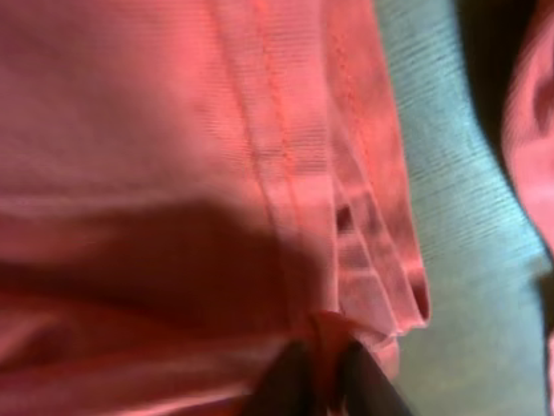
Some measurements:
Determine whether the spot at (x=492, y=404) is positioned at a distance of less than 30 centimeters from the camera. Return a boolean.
true
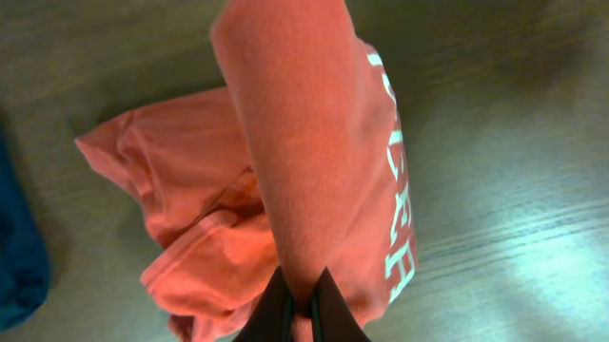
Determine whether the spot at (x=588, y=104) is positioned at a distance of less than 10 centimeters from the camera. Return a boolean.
false
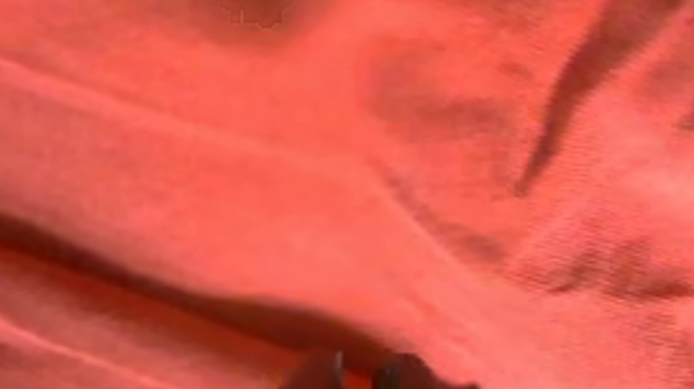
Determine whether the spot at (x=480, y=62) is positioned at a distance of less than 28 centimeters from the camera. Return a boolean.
true
